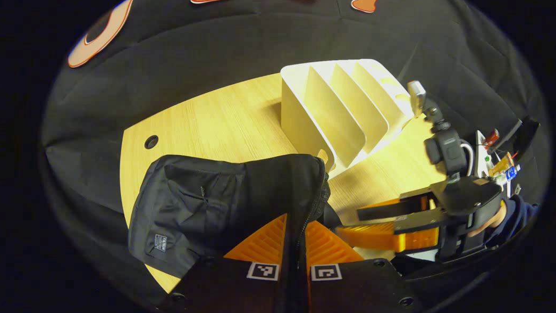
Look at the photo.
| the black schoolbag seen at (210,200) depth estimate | 0.308 m |
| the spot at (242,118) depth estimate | 0.503 m |
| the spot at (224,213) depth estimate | 0.299 m |
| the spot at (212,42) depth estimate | 0.351 m |
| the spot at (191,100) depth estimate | 0.549 m |
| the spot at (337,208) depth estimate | 0.362 m |
